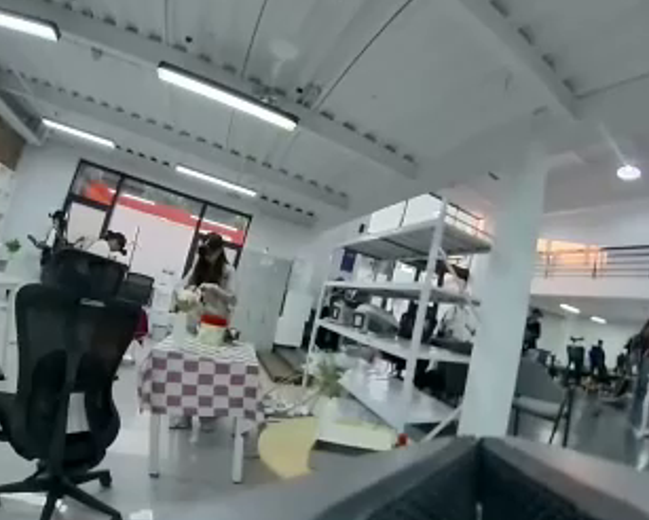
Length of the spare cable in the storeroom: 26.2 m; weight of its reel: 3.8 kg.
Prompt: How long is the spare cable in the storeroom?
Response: 26.2 m

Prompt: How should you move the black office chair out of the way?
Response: Roll it gently by its backrest

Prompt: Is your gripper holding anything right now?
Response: I can't see anything being held by my gripper.

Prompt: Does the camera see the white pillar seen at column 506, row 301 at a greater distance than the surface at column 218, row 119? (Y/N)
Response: N

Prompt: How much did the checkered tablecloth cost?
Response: I can't tell its price from what I see.

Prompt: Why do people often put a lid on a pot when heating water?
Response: A lid traps heat, so the water boils sooner.

